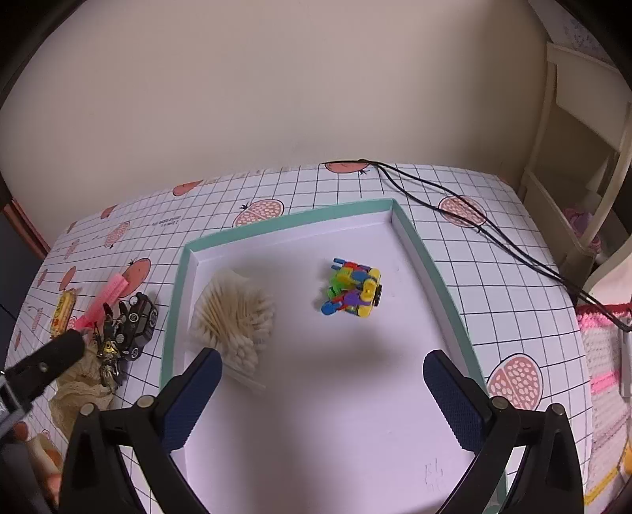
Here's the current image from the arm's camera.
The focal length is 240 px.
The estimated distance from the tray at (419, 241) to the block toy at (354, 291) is 7.8 centimetres.
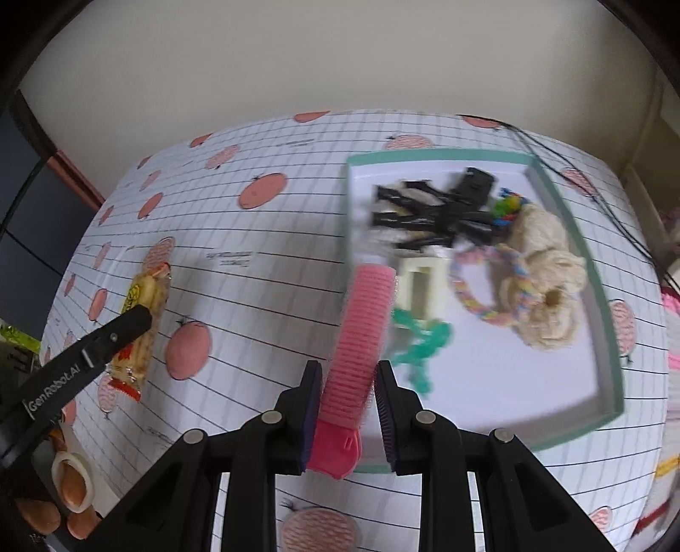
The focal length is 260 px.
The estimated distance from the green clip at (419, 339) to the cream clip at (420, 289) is 3.6 centimetres.
